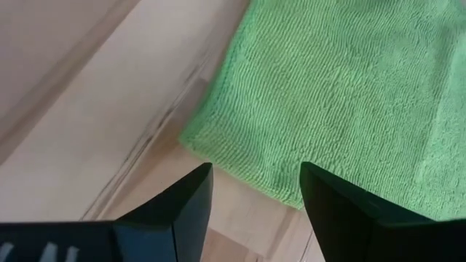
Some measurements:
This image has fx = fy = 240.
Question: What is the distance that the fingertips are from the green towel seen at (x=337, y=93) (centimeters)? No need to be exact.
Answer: 7 cm.

